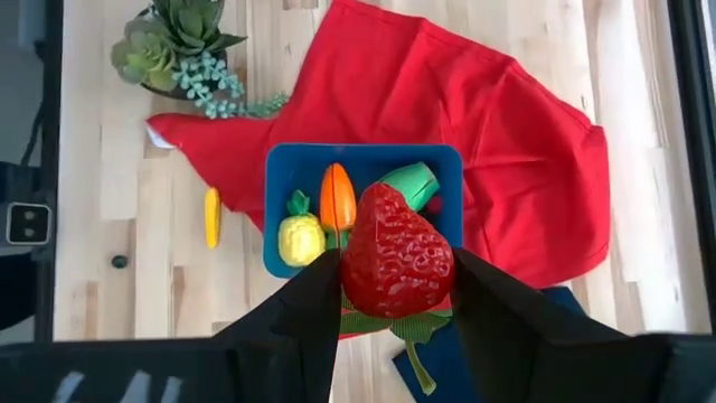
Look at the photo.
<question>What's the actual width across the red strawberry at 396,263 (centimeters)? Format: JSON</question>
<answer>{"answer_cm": 3.0}</answer>
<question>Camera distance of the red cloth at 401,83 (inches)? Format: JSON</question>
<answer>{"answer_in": 16.3}</answer>
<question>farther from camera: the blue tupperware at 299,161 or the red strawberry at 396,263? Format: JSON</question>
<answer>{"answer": "blue tupperware"}</answer>
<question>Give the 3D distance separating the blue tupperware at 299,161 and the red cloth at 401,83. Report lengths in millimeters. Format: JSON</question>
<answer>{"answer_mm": 147}</answer>
